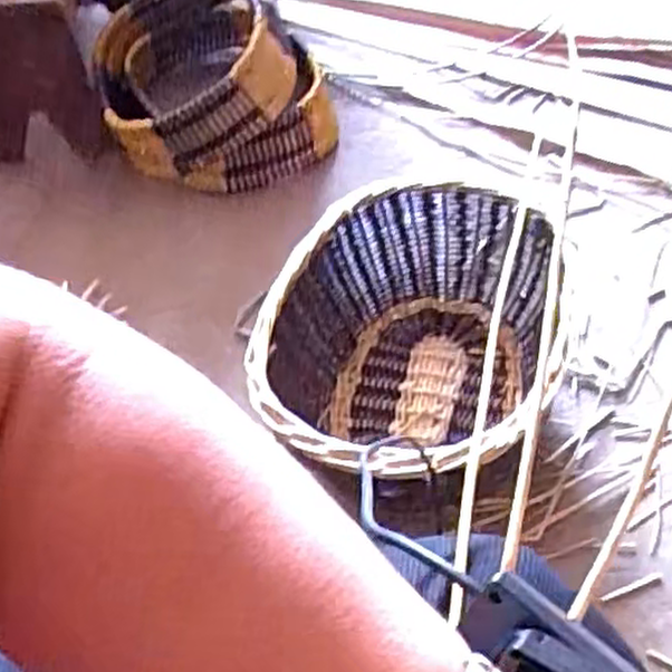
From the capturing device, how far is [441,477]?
30.18 inches

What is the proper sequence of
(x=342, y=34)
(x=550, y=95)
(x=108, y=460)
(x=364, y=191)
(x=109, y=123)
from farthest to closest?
(x=342, y=34), (x=550, y=95), (x=109, y=123), (x=364, y=191), (x=108, y=460)

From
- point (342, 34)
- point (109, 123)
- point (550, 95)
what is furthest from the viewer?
point (342, 34)

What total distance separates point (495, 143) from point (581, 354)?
0.47m

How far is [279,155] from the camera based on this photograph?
4.312 ft

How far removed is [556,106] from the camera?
1384 millimetres

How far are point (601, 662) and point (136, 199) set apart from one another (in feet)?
4.42

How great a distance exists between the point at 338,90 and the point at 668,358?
730 millimetres

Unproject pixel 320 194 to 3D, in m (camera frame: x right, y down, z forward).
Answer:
(-0.023, -0.227, 1.387)

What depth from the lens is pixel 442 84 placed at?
1.45m

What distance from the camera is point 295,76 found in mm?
1311

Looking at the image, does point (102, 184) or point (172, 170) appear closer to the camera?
point (172, 170)

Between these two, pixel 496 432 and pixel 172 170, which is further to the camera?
pixel 172 170

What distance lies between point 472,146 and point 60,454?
122.1cm

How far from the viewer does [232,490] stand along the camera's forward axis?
24.9cm

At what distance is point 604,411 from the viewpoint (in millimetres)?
995

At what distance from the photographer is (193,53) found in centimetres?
153.4

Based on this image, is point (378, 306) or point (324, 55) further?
point (324, 55)

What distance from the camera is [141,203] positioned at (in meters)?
1.51

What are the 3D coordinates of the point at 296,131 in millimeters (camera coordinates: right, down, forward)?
(-59, -309, 1302)

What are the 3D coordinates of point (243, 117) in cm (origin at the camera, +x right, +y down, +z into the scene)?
(-12.9, -31.0, 123.1)

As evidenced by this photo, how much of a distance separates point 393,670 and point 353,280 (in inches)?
32.70

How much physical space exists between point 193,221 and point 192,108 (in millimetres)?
333
